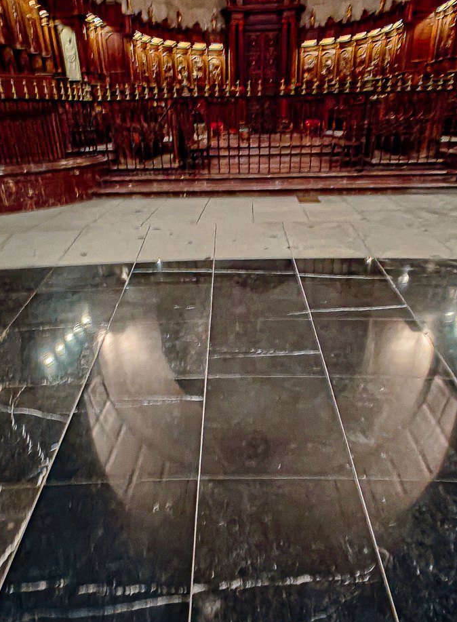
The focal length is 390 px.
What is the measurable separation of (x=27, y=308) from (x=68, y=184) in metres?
3.56

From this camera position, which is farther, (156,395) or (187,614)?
(156,395)

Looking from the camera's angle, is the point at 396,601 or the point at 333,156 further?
the point at 333,156

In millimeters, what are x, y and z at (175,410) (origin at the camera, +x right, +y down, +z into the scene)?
(-219, 430, 1737)

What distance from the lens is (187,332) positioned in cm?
233

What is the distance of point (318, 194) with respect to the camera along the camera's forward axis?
5.98 m

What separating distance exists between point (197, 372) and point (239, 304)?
0.75 m

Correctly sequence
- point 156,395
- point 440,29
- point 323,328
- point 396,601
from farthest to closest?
point 440,29, point 323,328, point 156,395, point 396,601

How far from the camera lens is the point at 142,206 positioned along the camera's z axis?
5477mm

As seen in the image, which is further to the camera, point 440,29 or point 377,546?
point 440,29

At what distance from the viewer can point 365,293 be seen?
265 cm

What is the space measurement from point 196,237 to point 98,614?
10.8 ft

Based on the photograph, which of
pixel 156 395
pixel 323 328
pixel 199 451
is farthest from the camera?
pixel 323 328

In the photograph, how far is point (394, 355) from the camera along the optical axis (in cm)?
198

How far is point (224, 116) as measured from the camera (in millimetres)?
9692

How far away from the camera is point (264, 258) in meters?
3.37

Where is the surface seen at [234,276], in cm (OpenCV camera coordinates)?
(7, -27, 303)

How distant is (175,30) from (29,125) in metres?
8.96

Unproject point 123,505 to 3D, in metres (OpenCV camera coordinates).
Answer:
(-0.33, 0.64, 1.34)

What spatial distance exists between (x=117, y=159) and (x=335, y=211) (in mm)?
3765

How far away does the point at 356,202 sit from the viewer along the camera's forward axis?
5338 millimetres

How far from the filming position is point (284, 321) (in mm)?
2380

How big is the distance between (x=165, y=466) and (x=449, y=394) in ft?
4.13
